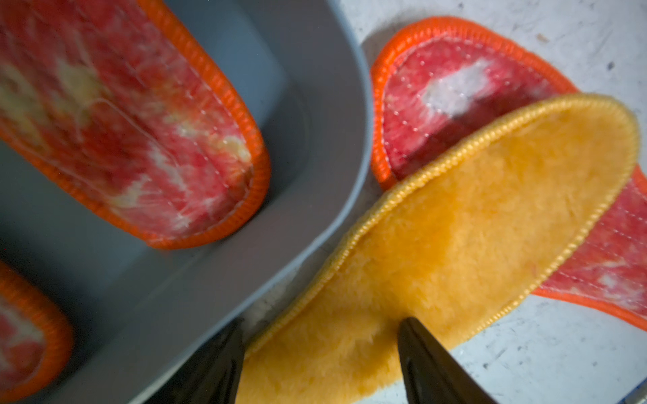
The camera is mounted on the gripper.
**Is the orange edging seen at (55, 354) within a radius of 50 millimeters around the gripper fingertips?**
No.

